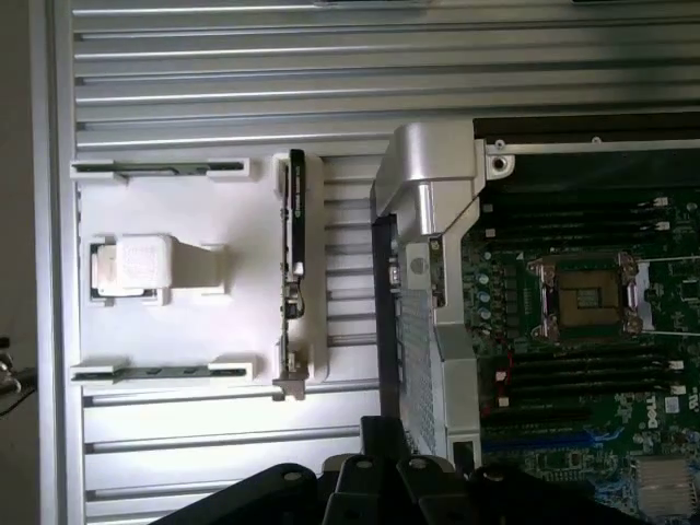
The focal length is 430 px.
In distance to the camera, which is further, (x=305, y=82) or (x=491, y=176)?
(x=305, y=82)

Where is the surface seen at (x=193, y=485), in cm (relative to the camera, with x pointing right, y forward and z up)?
(-13.3, 36.4, -18.6)

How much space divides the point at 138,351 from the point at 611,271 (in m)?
0.410

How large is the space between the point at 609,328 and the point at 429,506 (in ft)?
1.144

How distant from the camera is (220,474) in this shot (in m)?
0.365

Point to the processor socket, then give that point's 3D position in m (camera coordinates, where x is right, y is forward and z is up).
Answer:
(591,296), at (0.208, 0.367, -0.025)

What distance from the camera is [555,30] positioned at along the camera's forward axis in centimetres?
39.2

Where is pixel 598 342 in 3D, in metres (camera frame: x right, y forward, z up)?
(0.214, 0.365, -0.065)

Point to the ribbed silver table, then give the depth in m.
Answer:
(220,66), 0.381 m

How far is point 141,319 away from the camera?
361 millimetres

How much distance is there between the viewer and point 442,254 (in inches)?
8.96

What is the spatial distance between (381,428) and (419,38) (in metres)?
0.362

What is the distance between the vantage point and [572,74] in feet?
1.280

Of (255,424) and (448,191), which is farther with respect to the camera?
(255,424)

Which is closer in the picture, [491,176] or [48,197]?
[491,176]

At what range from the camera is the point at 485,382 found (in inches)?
14.15

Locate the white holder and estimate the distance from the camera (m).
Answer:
[198,264], 0.307 m

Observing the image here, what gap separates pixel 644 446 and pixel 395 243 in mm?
278

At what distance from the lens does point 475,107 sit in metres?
0.386

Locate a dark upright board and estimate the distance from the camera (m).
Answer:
(293, 264), 0.297 m

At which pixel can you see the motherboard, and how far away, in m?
(645, 416), 0.366 m

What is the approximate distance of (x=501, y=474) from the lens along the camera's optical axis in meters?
0.102
